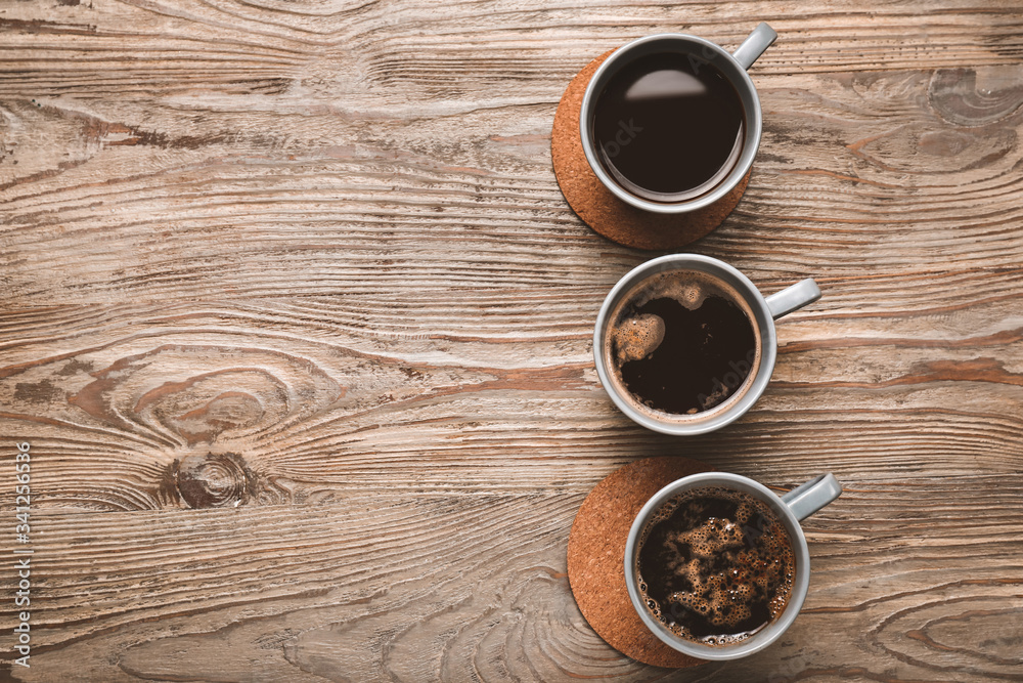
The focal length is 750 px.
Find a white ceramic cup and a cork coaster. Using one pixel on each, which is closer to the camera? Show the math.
White ceramic cup: pixel (791, 523), depth ≈ 34.2 cm
Cork coaster: pixel (609, 557), depth ≈ 37.8 cm
Compare the depths: 34.2 < 37.8
Closer: white ceramic cup
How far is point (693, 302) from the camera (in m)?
0.364
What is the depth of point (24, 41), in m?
0.387
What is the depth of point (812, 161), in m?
0.386
